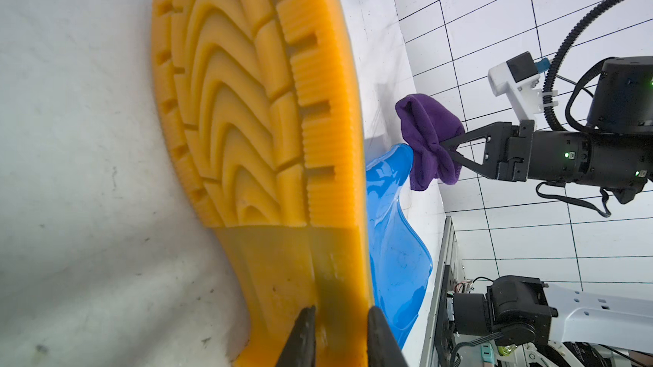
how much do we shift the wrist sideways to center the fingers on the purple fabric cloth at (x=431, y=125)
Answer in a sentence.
Laterally, the purple fabric cloth lies away from the gripper tips by 13.7 centimetres to the right.
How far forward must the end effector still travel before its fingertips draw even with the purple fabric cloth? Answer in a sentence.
Only counting the approach direction, the purple fabric cloth is forward of the fingertip plane by 27.4 centimetres.
